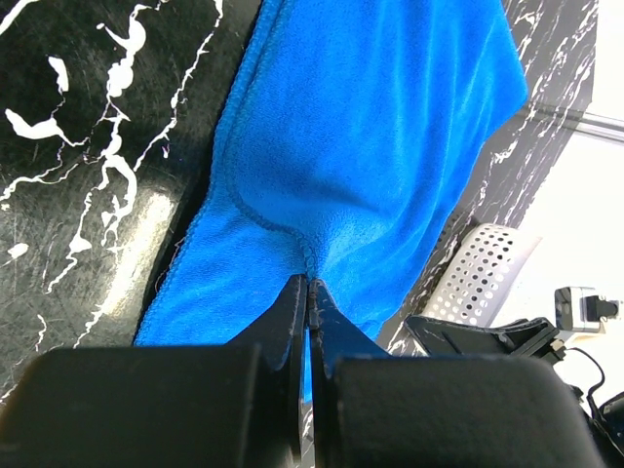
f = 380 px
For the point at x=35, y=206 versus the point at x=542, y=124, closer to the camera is the point at x=35, y=206.
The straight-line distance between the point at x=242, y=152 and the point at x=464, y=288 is 36.5 cm.
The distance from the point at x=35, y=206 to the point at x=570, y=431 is 17.1 cm.
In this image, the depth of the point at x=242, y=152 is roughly 18.9 cm.
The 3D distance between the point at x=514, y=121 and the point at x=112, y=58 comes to 43.8 cm.
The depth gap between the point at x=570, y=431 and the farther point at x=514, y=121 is 41.1 cm.
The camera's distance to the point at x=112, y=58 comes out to 13.9 cm.
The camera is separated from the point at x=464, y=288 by 46.1 cm.
